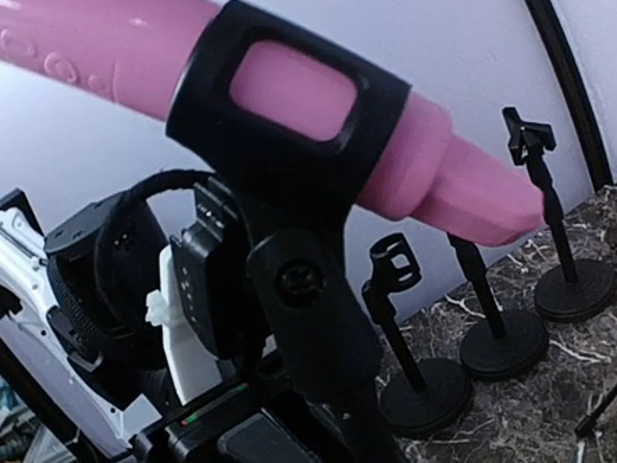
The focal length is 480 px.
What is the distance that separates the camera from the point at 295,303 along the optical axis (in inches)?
4.23

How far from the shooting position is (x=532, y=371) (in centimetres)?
46.4

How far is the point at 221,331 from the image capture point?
0.13 metres

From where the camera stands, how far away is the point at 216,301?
0.13 m

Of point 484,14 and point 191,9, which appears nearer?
point 191,9

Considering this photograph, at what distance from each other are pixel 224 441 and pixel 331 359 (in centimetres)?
6.2

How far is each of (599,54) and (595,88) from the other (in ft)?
0.22

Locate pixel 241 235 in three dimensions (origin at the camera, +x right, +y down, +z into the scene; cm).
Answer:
(-1.7, 0.1, 12.0)

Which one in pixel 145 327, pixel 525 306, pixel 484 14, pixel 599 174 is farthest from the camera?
pixel 599 174

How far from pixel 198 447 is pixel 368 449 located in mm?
62

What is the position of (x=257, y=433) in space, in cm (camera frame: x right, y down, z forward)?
(-1.6, 6.6, 14.5)

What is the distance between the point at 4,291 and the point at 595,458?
1.880 ft

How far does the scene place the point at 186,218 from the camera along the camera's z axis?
2.083ft

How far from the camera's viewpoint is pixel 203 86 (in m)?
0.09

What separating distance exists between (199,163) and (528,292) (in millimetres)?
474

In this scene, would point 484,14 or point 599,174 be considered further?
point 599,174

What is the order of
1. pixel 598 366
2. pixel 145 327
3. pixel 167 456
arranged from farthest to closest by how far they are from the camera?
1. pixel 598 366
2. pixel 145 327
3. pixel 167 456

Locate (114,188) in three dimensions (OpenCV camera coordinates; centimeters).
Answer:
(-26.4, -6.1, 61.4)

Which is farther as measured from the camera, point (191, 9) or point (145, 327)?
point (145, 327)

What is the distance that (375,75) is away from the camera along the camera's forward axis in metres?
0.10

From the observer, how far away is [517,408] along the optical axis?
43.3 cm

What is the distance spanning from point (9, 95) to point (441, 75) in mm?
615

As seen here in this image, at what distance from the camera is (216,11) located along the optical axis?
95mm
